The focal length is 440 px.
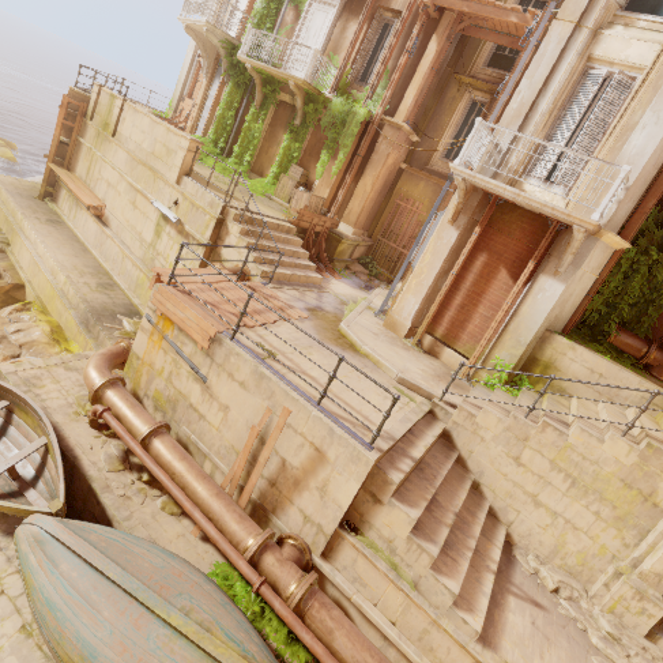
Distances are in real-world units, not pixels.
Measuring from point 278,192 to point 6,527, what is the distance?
1378 cm

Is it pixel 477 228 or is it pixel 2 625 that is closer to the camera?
pixel 2 625

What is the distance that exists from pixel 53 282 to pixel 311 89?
11.5m

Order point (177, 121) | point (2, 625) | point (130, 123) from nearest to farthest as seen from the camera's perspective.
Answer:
1. point (2, 625)
2. point (130, 123)
3. point (177, 121)

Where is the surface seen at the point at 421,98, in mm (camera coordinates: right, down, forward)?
(3241, -8450, 15095)

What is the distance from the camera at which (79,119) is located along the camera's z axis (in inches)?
688

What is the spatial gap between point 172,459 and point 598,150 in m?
10.9

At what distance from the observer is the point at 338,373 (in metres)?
8.72

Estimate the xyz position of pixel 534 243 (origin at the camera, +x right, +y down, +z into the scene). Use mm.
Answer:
(4856, -2170, 10459)

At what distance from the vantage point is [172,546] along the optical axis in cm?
784

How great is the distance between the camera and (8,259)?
16.3 m

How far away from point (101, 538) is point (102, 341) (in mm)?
7050

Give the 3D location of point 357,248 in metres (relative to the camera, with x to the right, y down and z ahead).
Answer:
(1.04, -3.44, 17.49)

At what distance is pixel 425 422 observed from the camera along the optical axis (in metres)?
8.94

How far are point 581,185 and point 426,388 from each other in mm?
5788

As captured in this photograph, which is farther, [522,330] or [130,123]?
[130,123]

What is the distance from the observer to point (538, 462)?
8.54 metres

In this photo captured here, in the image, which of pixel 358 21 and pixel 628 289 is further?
pixel 358 21

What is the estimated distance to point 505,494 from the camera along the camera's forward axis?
29.2ft

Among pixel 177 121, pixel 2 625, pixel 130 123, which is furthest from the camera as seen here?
pixel 177 121

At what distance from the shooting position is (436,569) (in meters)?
6.76

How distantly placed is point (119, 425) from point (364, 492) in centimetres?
454

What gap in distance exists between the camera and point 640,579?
25.5 ft
